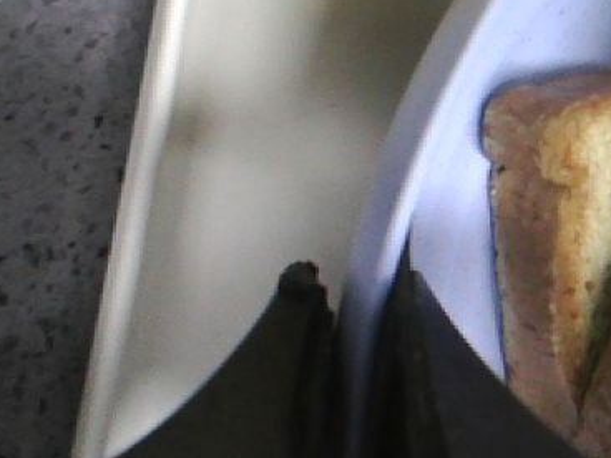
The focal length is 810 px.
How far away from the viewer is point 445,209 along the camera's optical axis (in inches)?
5.60

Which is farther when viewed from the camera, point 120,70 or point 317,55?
point 317,55

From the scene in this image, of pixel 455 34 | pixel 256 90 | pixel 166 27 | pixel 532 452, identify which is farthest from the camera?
pixel 256 90

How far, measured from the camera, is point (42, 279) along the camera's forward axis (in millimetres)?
141

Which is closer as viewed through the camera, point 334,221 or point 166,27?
point 166,27

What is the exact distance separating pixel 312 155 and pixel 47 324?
0.06 m

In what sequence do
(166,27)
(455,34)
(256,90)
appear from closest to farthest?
(455,34), (166,27), (256,90)

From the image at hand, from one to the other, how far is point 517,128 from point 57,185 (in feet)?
0.26

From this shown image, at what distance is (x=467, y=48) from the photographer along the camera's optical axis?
0.10 metres

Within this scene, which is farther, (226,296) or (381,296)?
(226,296)

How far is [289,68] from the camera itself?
16.2 cm

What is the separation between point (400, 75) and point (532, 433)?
0.370ft

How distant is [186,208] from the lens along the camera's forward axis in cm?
15.3

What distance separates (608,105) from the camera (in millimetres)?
126

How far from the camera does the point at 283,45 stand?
160 mm

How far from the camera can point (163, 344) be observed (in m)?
0.15

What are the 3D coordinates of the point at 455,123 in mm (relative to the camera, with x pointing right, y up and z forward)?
(26, 18, 138)

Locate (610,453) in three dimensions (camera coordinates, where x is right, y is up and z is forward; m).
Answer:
(0.052, -0.038, 0.140)

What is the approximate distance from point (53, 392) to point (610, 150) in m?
0.10

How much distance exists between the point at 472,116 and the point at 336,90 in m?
0.04

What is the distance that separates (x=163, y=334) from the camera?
0.15 metres

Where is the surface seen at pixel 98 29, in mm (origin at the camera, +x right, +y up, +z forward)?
(-36, 35, 141)
